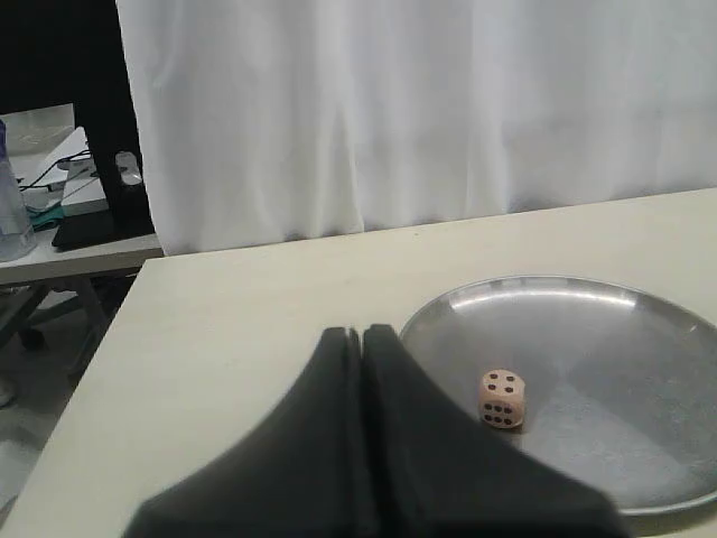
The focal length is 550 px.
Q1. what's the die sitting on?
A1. The die is on the round metal plate.

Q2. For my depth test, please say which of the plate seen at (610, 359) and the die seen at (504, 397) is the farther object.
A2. the plate

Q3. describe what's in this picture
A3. A dark gripper points over a pale table with a small die on a silver metal plate, with a white curtain behind and a cluttered surface at the left.

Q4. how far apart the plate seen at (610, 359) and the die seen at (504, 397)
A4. 11.8 centimetres

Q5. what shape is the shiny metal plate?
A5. round and shallow

